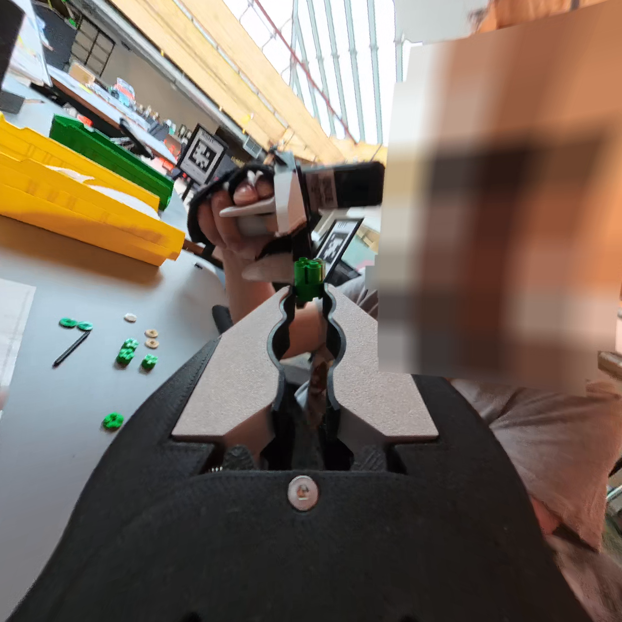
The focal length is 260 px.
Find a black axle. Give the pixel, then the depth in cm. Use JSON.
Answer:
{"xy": [72, 348], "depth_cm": 28.7}

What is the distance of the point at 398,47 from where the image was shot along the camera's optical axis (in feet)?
14.70

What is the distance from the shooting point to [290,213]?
14.9cm

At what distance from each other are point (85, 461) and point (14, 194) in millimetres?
435

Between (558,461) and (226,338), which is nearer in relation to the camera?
(226,338)

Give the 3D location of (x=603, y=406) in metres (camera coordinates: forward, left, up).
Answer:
(0.284, -0.319, -0.104)

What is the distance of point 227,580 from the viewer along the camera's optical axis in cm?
4.0

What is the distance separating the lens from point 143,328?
39.2 cm

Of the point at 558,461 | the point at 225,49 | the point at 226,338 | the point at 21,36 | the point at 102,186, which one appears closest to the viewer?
the point at 226,338

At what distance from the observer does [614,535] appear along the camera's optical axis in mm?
2956

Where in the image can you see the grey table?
(84,471)

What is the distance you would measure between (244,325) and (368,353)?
4.9 cm

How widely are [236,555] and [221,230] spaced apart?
0.744ft

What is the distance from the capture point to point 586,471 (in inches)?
10.55

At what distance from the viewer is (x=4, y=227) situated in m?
0.38

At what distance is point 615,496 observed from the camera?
9.372ft

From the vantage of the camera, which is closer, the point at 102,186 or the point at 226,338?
the point at 226,338

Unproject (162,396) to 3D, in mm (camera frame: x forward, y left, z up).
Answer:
(74, 42, -24)

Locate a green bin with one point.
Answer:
(111, 151)

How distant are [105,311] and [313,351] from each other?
1.149ft
